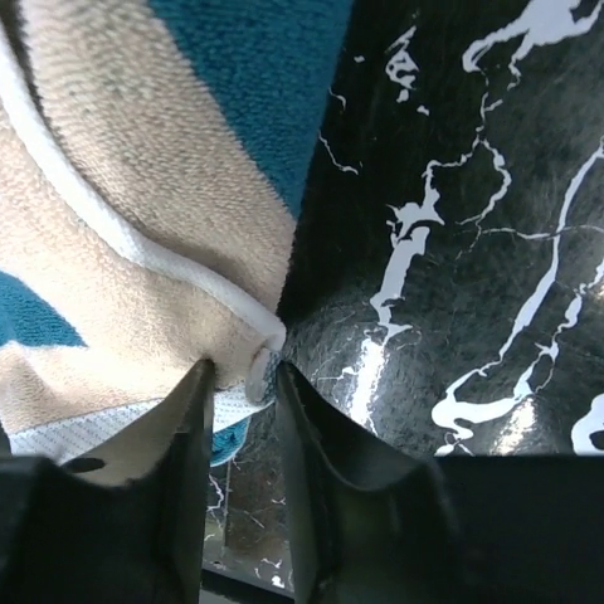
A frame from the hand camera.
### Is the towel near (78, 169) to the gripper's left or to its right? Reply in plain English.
The towel near (78, 169) lies to the gripper's left.

